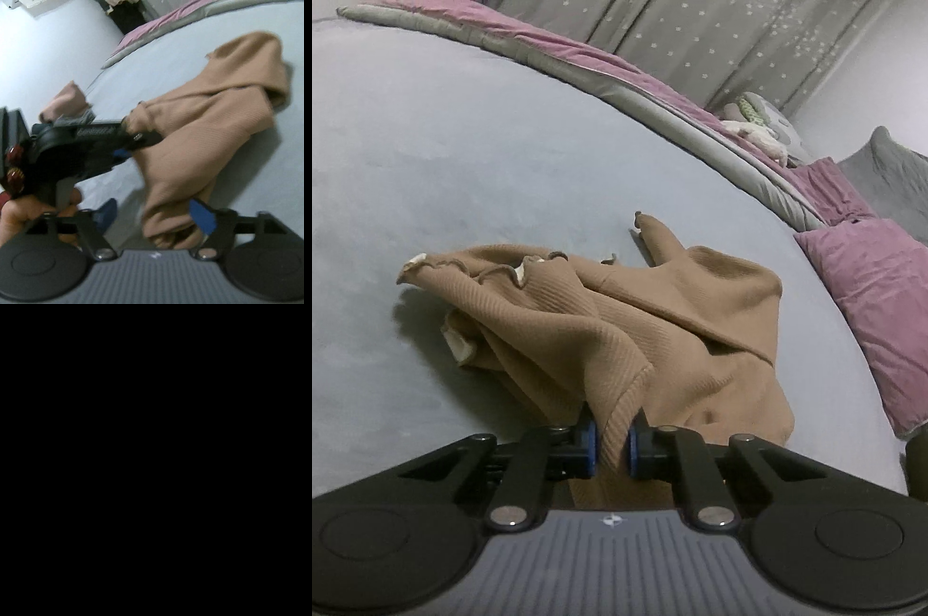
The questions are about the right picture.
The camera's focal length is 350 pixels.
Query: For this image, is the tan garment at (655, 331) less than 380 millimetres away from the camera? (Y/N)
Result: Y
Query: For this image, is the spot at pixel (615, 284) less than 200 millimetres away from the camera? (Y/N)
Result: N
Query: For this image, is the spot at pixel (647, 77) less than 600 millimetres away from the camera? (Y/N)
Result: N
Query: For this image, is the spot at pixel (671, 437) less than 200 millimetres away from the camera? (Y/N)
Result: Y
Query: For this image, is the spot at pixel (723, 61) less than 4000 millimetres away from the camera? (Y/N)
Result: Y
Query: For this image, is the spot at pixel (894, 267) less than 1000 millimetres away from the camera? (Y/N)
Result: Y
